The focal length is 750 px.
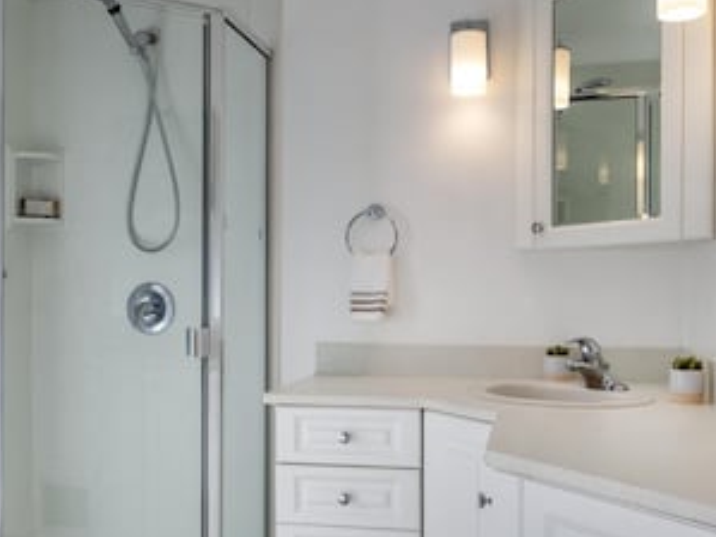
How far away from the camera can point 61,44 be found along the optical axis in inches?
83.0

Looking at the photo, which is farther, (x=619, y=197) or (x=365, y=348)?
(x=365, y=348)

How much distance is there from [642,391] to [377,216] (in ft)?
3.19

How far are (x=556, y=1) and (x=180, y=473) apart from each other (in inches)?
70.4

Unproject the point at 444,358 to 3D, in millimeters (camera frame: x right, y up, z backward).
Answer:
(278, -291, -2442)

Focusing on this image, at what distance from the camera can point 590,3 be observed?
216cm

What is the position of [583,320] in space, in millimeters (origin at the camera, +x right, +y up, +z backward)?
(705, -162, -2368)

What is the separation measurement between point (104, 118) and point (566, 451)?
160 centimetres

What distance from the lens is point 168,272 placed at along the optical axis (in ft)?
7.23

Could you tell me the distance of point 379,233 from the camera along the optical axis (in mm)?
2509

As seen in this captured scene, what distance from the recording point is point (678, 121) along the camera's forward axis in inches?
76.3

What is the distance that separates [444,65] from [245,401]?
4.16ft

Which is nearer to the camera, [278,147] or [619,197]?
[619,197]

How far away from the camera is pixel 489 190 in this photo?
244 centimetres

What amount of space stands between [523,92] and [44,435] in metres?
1.74

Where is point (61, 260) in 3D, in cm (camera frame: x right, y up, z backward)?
(-84, 2, -213)

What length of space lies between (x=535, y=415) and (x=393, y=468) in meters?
0.50

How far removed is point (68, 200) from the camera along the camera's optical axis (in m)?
2.14

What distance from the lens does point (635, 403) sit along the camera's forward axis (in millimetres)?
1915

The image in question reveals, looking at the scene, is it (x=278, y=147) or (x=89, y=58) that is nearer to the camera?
(x=89, y=58)

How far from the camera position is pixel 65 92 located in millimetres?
2117
